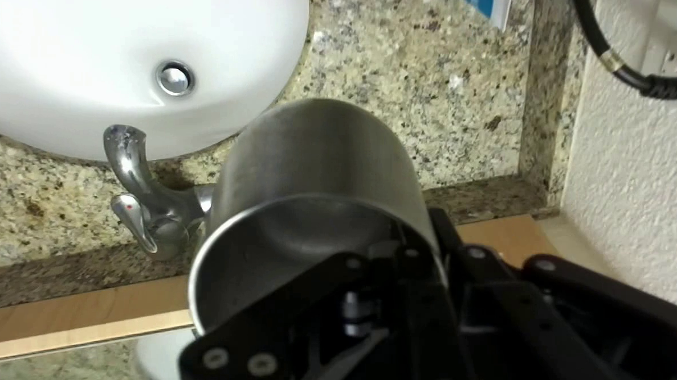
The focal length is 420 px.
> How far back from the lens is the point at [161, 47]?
approx. 17 inches
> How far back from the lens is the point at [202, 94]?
approx. 19 inches
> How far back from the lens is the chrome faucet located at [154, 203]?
approx. 18 inches
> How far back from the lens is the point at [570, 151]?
approx. 18 inches
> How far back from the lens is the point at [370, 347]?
approx. 5 inches
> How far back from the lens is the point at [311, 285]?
approx. 4 inches
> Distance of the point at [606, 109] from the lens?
approx. 15 inches
